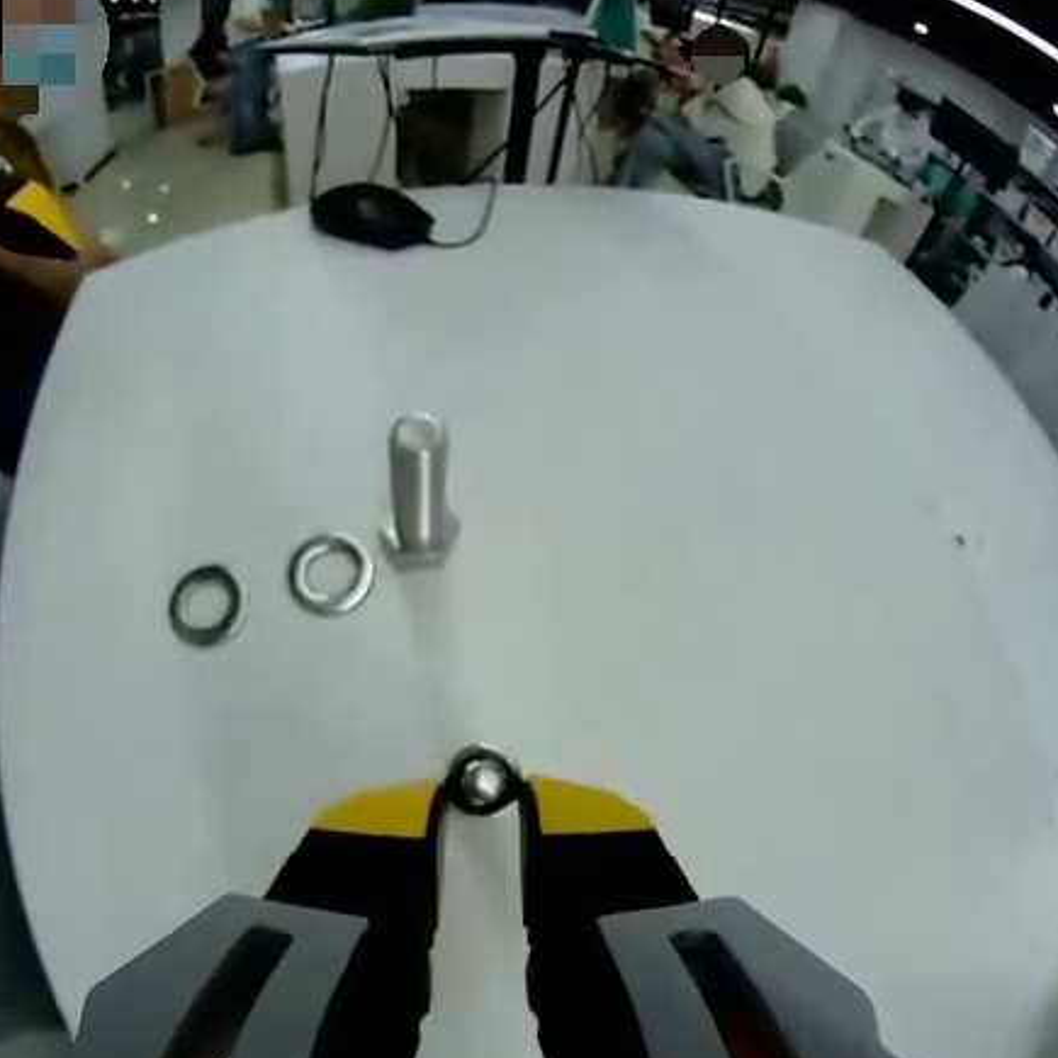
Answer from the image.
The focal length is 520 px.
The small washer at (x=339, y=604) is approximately 3.5 centimeters in width.
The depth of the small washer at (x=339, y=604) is 19.9 centimeters.
